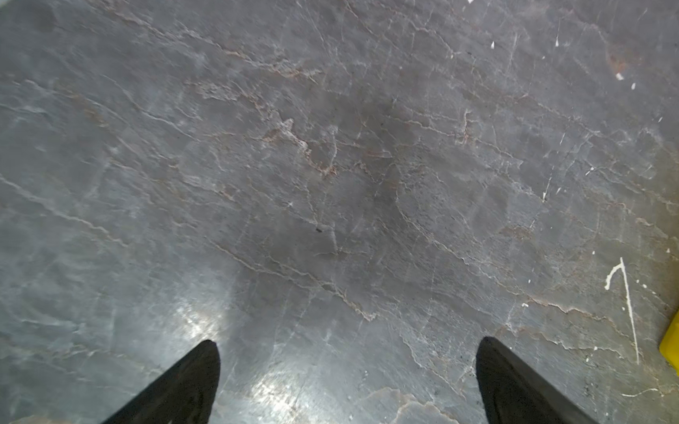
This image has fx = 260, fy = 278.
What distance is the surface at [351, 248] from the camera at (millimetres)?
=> 152 millimeters
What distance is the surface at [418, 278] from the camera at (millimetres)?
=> 157 millimeters
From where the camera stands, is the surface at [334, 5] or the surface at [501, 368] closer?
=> The surface at [501, 368]
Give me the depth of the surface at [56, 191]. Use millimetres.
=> 131 millimeters
